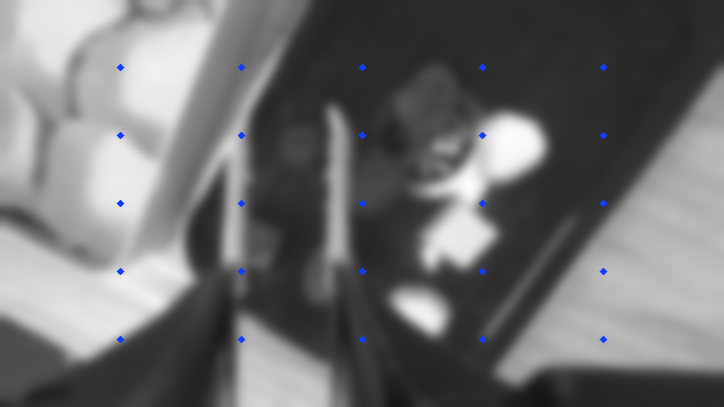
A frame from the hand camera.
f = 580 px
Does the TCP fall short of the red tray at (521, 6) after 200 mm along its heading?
nope
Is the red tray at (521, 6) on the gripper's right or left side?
right
